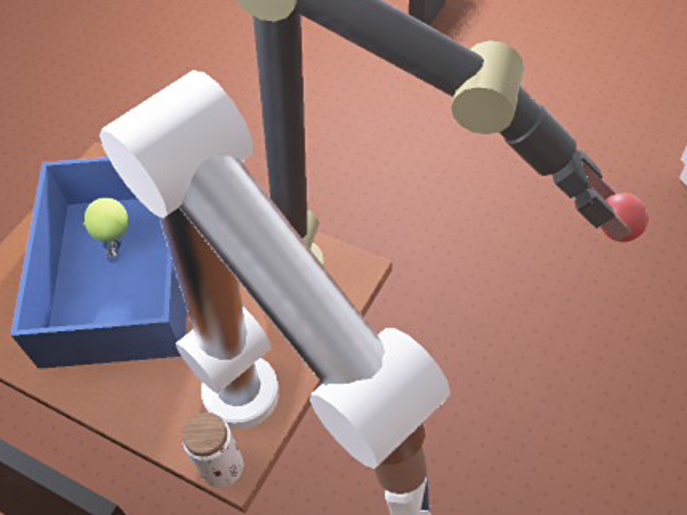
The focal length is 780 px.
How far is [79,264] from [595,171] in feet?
3.154

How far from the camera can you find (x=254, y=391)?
4.208ft

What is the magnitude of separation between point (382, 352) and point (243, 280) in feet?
0.505

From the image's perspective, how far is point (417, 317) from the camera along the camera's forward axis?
95.03 inches

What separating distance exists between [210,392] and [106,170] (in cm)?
50.9

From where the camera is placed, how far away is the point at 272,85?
106.4 cm

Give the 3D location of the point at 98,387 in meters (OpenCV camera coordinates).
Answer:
(-0.427, 0.227, 1.364)

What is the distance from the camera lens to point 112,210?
1.452m

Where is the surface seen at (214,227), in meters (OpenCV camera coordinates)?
(-0.121, -0.028, 0.743)

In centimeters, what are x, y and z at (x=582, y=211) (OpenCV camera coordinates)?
(32.3, -6.1, 105.9)

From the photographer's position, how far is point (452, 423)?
2206 mm

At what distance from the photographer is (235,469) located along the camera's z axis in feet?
4.007

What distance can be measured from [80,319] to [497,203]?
159.9 cm

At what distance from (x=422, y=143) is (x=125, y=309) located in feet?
5.321

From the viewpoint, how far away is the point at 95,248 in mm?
1537

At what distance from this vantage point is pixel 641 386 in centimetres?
224.0

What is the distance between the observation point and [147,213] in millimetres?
1581

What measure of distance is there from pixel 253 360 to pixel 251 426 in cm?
16.6
